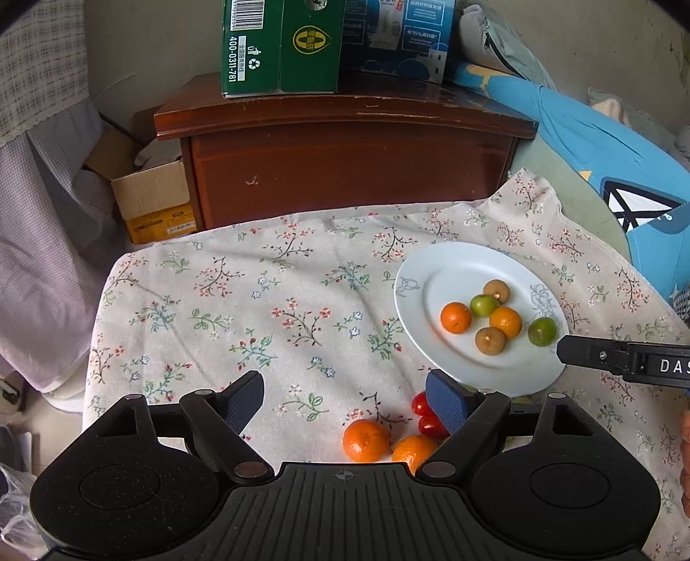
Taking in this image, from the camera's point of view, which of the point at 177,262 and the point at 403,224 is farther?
the point at 403,224

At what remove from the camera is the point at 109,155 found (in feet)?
1.304

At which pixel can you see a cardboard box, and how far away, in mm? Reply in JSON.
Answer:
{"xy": [151, 202], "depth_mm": 410}

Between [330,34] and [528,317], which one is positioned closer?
[330,34]

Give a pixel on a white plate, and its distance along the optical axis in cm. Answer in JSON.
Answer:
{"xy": [431, 276], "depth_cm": 33.8}

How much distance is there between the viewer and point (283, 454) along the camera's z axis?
0.207 metres

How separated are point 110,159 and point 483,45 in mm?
647

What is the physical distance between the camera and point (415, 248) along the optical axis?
1.224 ft

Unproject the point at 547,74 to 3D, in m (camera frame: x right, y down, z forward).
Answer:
(0.366, -0.406, 0.389)

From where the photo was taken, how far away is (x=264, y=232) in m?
0.367

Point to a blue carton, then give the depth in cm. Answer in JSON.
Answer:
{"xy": [400, 39], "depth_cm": 41.7}

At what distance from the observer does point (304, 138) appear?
12.25 inches

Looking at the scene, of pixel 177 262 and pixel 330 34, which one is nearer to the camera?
pixel 330 34

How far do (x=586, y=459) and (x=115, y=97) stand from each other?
2.751ft

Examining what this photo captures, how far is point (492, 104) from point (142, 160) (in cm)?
63.8

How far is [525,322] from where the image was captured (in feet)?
1.014

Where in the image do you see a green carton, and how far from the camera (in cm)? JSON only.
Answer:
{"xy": [280, 47], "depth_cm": 22.5}

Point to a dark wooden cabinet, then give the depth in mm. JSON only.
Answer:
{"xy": [345, 164], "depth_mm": 353}

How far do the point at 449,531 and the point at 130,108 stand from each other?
81.0 centimetres

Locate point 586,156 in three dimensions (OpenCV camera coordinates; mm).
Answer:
(310, -183, 298)

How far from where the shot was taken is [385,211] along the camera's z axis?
0.416m

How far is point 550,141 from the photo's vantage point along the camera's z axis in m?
0.350
